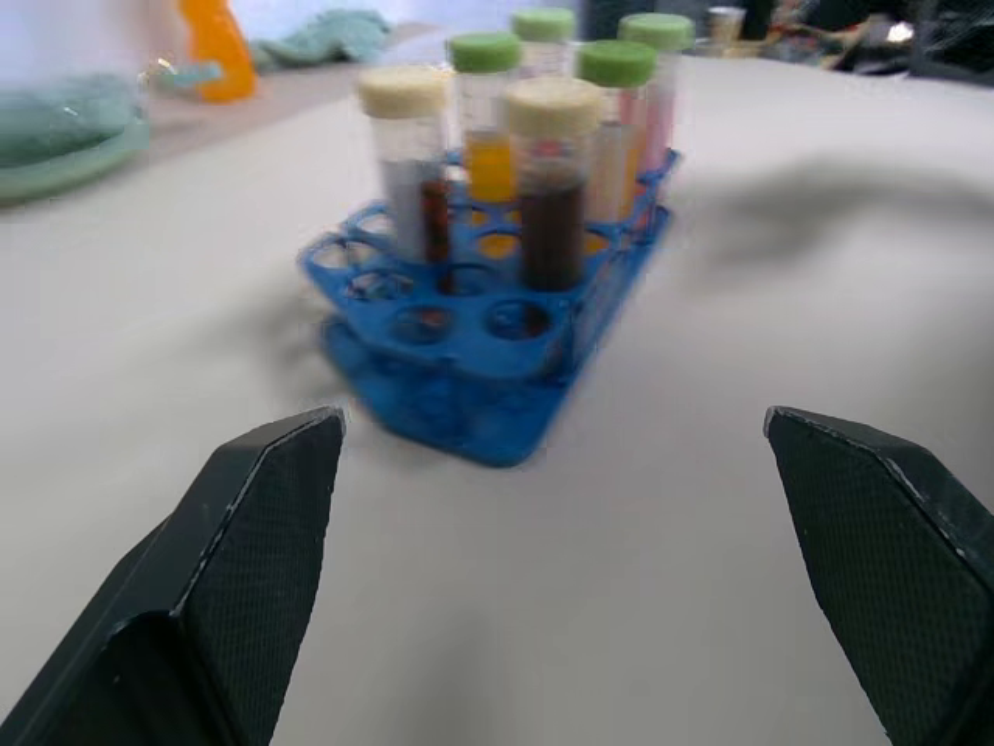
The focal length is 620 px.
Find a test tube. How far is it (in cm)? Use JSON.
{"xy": [401, 97], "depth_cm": 22.4}
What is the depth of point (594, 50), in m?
0.253
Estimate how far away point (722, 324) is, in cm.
29.7
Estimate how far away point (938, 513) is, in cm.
6.5
